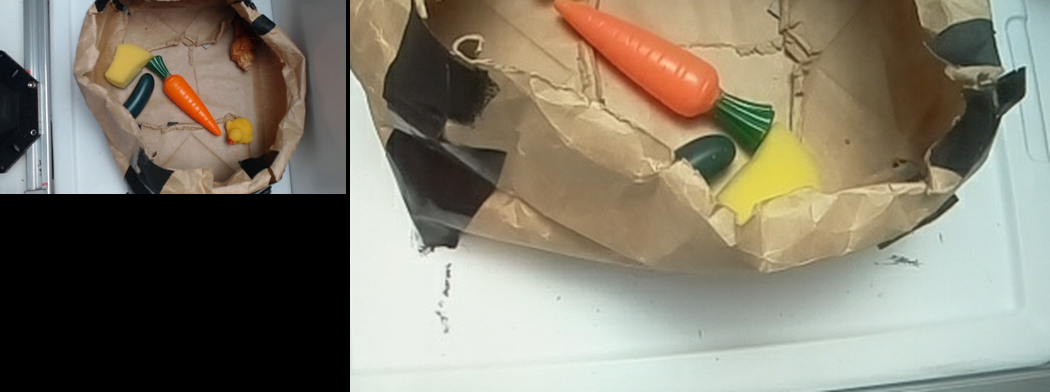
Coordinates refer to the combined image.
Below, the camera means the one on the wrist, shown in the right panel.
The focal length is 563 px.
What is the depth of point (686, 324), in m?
0.285
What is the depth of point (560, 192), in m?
0.215
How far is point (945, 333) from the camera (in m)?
0.281
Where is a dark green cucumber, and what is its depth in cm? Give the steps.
Location: (705, 152)
Endpoints: (691, 140), (728, 167)
Span in pixels = √((728 − 691)² + (167 − 140)²) = 46 px
Actual span ≈ 2.3 cm
Depth = focal length × actual span ÷ span in pixels = 563 × 2.3 ÷ 46 = 28.1 cm
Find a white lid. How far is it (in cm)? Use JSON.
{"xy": [670, 336], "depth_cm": 28.5}
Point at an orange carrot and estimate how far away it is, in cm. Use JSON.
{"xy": [637, 57], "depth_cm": 28.0}
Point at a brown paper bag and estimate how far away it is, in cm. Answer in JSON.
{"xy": [621, 208], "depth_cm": 20.7}
